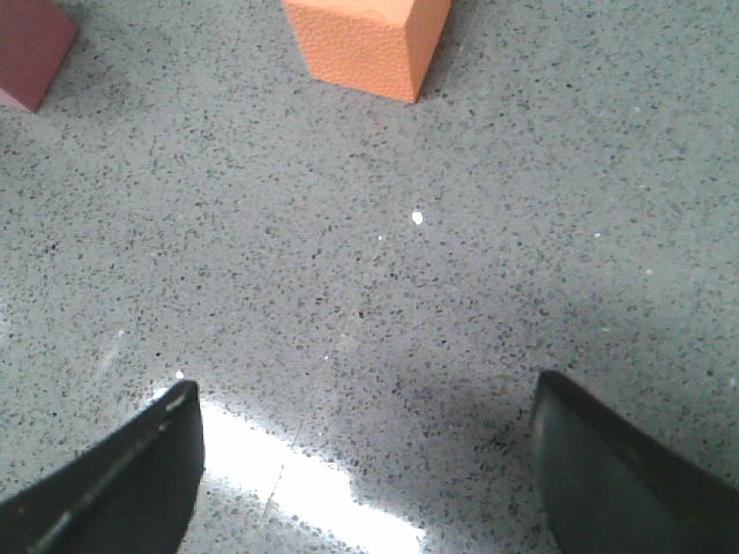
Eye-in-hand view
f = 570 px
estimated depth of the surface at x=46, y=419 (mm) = 282
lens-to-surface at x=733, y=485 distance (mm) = 229
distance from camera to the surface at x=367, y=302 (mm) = 273
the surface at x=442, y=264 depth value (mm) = 273
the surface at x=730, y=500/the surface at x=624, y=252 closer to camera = surface at x=730, y=500
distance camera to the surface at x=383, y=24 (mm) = 250
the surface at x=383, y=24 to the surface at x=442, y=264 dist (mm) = 111
